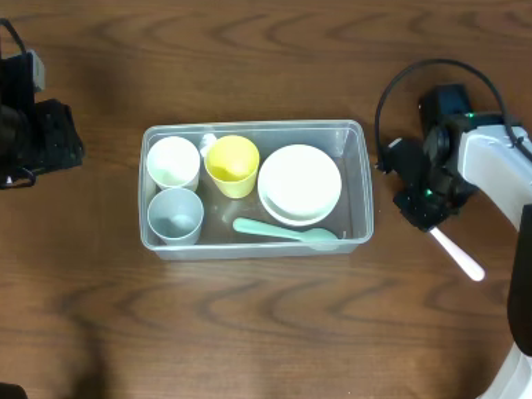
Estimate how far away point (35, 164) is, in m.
0.636
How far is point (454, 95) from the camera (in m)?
0.766
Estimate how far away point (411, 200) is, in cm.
85.1
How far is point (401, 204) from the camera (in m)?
0.849
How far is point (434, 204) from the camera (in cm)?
82.3
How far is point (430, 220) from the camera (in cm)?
83.9
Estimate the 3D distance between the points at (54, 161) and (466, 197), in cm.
54.0
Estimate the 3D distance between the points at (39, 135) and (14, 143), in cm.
4.6
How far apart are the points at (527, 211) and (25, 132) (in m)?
0.449
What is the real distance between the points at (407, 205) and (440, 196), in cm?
5.5
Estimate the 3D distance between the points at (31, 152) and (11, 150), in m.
0.033
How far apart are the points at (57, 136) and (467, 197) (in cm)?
54.1
